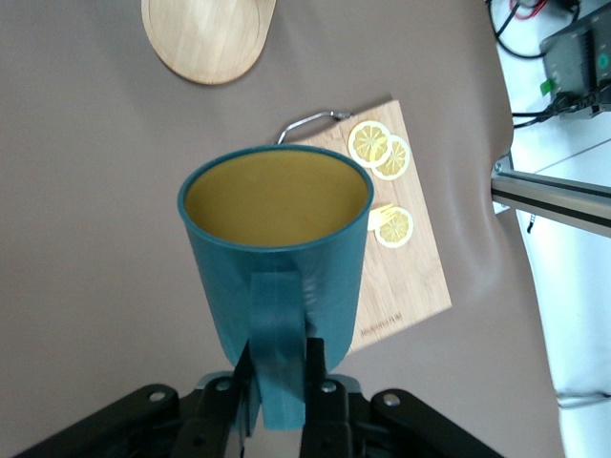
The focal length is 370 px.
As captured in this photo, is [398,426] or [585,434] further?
[585,434]

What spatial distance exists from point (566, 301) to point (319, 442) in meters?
0.74

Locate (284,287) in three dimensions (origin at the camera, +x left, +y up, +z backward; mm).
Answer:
(8, -18, -124)

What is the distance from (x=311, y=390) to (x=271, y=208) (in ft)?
0.33

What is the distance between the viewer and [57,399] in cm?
51.2

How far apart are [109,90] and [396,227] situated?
39.8 centimetres

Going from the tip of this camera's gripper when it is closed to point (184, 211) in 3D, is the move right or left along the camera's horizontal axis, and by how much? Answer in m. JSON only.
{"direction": "left", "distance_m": 0.038}

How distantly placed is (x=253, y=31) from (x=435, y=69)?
24.1 centimetres

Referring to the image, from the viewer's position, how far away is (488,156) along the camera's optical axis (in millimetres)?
525

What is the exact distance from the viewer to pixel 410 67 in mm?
481

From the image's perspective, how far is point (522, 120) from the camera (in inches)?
20.95

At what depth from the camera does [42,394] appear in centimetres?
50.5

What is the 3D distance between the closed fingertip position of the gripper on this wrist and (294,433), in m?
0.53

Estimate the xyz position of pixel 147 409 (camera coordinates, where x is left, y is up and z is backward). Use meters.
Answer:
(0.046, -0.050, -0.104)

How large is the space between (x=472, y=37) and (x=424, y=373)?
1.711 ft

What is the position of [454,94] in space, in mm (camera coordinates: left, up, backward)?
(-198, 187, -498)

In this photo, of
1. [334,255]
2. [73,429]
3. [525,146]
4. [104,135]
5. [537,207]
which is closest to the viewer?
[73,429]

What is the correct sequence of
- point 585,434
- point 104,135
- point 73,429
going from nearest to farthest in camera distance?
point 73,429 < point 104,135 < point 585,434

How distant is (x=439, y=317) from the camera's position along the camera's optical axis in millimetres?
603

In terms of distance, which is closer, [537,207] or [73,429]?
[73,429]

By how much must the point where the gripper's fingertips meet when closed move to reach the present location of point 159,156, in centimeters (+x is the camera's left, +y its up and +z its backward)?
(17.1, 15.6, -28.6)

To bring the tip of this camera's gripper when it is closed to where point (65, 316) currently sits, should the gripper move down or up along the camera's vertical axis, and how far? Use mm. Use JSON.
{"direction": "down", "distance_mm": 47}

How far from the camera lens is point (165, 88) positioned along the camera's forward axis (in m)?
0.43

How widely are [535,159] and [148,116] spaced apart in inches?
21.97

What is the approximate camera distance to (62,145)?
1.394 feet

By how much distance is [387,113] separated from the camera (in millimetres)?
475

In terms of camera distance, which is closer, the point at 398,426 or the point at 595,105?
the point at 398,426
